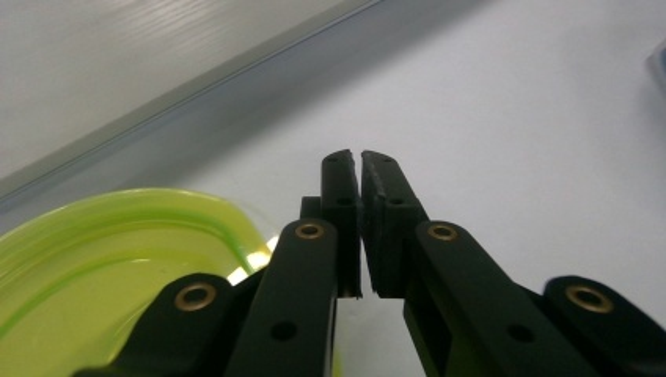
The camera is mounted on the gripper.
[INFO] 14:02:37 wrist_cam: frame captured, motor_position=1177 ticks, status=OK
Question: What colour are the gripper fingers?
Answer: Black

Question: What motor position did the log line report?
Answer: The log reported a motor position of 1177 ticks.

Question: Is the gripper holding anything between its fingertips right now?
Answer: No, there's nothing between the fingertips.

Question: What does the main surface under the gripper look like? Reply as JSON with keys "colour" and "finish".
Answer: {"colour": "white/light grey", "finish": "plain, smooth"}

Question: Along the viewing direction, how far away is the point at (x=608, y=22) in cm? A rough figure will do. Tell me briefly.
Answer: That's 23cm.

